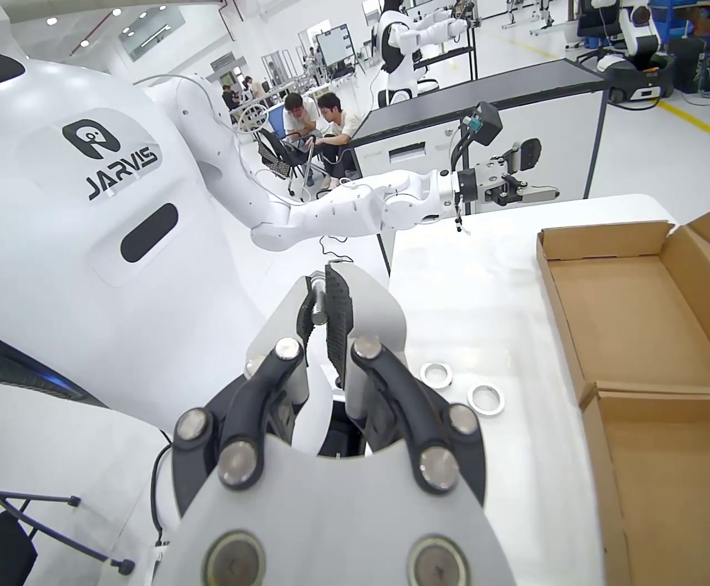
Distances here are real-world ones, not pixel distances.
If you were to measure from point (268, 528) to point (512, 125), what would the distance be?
3.218 feet

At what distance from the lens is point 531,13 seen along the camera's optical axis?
3355 millimetres

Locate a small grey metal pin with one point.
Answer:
(317,304)

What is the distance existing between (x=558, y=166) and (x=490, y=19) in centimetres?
464.4

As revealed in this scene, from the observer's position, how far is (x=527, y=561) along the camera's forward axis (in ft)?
0.834

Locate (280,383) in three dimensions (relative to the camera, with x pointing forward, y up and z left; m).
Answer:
(0.078, -0.029, 0.018)

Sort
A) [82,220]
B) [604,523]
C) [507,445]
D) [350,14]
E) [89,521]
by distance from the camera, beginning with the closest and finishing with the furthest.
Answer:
[82,220] < [604,523] < [507,445] < [89,521] < [350,14]

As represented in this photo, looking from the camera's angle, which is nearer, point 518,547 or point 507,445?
point 518,547

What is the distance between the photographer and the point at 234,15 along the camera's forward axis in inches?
171.69

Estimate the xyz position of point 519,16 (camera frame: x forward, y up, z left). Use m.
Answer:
(3.497, 3.995, -2.676)

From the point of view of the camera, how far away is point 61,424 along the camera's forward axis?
5.837ft

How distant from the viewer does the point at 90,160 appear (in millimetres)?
179

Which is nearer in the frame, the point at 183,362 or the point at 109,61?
the point at 183,362

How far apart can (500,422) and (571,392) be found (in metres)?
0.110

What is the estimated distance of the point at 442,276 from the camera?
0.588 metres

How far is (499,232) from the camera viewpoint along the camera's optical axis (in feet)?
2.034

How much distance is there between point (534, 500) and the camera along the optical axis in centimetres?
28.8

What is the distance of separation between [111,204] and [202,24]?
665.3 cm
